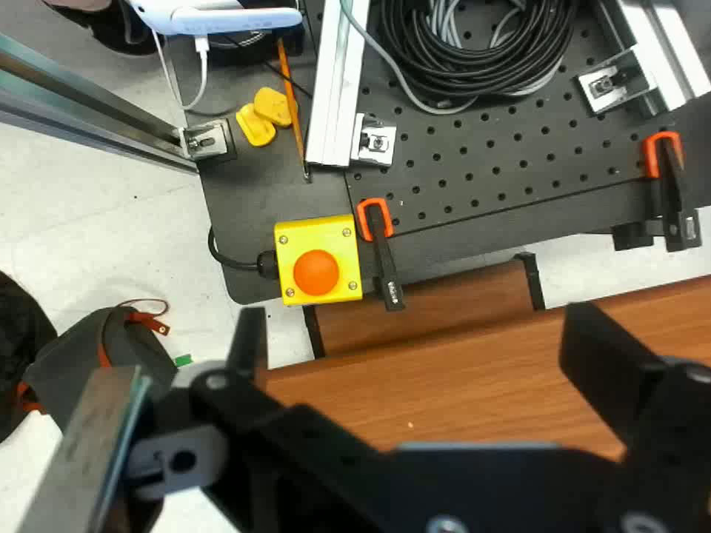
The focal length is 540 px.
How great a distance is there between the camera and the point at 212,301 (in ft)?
4.320

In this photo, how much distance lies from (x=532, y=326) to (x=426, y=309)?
1.627 feet

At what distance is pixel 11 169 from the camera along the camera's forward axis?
127.7cm

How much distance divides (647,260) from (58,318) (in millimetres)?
1420

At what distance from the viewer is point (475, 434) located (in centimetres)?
55.0

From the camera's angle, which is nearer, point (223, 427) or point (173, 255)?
point (223, 427)

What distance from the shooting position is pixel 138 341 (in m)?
1.253

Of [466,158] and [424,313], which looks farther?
[424,313]

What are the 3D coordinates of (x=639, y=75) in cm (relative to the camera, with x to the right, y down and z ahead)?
(25.5, -17.2, 50.9)

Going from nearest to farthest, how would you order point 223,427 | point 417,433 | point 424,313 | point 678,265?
point 223,427 < point 417,433 < point 424,313 < point 678,265

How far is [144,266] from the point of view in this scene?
130.8 centimetres

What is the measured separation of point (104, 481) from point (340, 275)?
414 mm

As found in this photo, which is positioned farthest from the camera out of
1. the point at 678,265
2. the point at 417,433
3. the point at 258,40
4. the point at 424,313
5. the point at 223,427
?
the point at 678,265

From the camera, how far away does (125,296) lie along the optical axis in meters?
1.316

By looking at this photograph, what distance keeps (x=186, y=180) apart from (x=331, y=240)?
2.935 feet

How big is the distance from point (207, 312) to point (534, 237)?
95.8cm

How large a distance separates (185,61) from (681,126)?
1.568ft

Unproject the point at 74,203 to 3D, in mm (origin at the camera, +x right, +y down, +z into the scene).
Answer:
(-689, -153, 1290)

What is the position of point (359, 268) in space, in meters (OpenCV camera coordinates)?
(0.003, 0.002, 0.544)

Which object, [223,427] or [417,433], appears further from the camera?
[417,433]

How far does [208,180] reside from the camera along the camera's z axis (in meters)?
0.544

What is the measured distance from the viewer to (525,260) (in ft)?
3.977

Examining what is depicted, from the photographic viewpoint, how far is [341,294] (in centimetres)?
49.5
